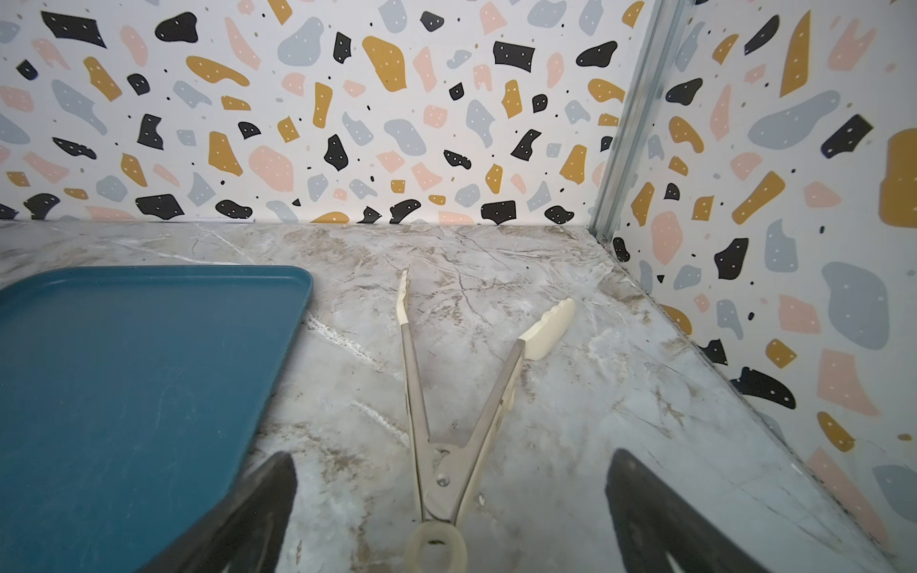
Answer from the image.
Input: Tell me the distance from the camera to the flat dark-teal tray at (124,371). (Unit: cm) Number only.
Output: 23.4
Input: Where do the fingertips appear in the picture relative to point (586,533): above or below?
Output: Above
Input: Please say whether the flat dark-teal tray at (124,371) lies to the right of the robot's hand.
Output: No
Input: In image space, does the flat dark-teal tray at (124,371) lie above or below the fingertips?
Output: Above
